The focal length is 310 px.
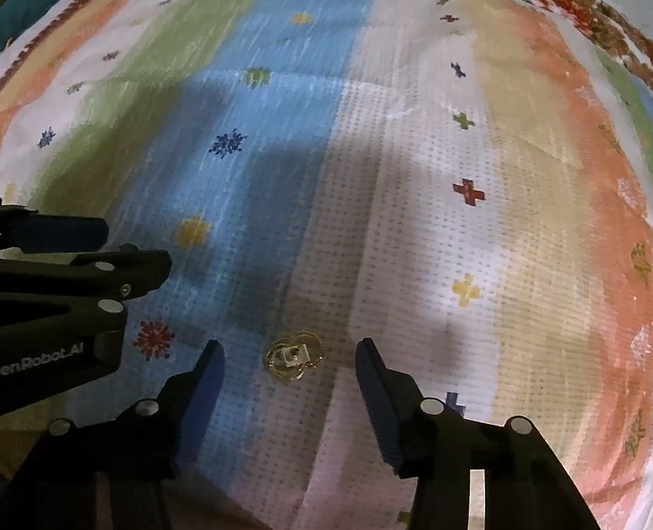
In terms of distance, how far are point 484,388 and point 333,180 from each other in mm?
128

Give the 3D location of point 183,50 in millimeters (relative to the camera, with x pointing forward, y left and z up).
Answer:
(201, 116, 187)

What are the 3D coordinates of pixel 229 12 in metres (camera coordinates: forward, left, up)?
(0.223, 0.087, 0.251)

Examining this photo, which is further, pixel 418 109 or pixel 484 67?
pixel 484 67

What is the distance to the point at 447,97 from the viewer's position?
0.601 feet

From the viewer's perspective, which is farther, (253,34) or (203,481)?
(253,34)

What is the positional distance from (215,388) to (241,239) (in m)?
0.074

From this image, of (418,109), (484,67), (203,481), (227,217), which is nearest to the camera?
(203,481)

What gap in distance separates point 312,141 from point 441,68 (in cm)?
12.9

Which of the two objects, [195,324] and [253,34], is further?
[253,34]

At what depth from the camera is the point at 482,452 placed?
6.4 centimetres

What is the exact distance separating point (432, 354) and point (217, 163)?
0.149 meters

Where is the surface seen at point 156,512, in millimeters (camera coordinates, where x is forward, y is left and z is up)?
(39, 31, -48)

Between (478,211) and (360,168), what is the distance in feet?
0.225

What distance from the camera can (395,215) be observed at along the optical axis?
0.500 feet

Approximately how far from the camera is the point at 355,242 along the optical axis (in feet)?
0.484

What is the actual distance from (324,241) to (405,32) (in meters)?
0.213

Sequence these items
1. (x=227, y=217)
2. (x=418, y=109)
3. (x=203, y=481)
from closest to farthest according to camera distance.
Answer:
1. (x=203, y=481)
2. (x=227, y=217)
3. (x=418, y=109)

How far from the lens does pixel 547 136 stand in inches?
7.19

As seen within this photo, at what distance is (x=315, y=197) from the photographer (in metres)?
0.155

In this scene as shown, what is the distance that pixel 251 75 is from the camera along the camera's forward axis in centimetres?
18.5

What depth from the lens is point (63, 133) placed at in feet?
0.556

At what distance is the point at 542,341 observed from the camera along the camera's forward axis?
0.135m
